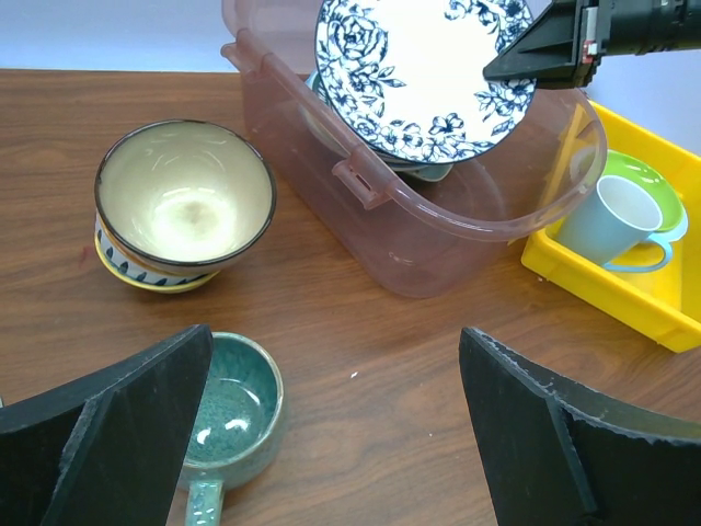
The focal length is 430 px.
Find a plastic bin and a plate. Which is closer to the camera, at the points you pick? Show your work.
Plastic bin: pixel (420, 236), depth ≈ 36.9 cm
Plate: pixel (400, 63), depth ≈ 41.3 cm
Compare the depths: 36.9 < 41.3
Closer to the camera: plastic bin
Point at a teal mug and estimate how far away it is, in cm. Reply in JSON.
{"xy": [242, 415], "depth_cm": 35.0}
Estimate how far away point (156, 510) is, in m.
0.11
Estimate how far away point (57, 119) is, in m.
0.49
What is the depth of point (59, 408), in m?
0.08
